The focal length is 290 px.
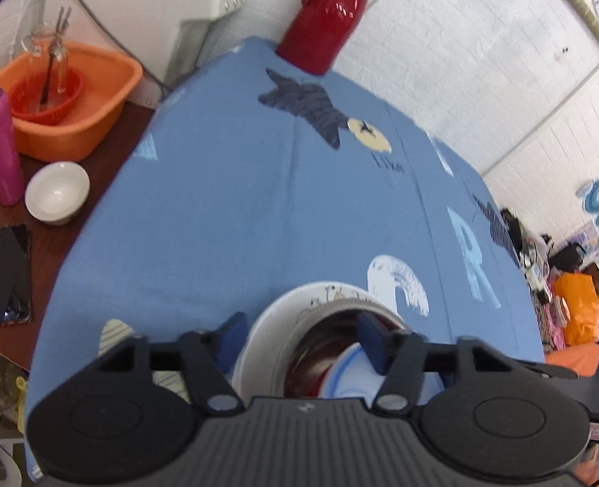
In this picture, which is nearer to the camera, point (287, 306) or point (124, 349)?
point (124, 349)

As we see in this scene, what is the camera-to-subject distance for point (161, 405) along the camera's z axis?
2.12 inches

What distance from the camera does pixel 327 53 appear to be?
554 millimetres

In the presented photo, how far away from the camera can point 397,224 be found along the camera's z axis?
407 mm

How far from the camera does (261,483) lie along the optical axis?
0.04 meters

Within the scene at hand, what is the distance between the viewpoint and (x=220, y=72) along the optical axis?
1.344 ft

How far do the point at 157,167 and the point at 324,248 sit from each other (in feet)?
0.64

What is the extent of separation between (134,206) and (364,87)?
714 mm

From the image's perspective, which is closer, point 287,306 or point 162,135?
point 287,306

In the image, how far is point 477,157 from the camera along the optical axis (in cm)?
84.6

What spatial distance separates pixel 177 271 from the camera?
219 millimetres

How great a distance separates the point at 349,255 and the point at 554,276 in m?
1.53

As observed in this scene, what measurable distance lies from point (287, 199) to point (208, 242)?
0.11m

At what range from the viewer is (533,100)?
24.29 inches

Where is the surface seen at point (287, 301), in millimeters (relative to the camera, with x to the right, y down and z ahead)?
(-9, 43, 213)

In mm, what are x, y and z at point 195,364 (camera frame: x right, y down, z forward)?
(-31, 35, 76)

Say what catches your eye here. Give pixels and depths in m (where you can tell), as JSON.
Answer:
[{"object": "red jug", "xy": [323, 25], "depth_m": 0.494}, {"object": "orange basin", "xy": [105, 94], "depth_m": 0.459}, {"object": "phone", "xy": [11, 273]}, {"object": "small white bowl", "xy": [55, 192]}, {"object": "pink bottle", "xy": [2, 145]}]

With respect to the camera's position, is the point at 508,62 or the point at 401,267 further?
the point at 508,62
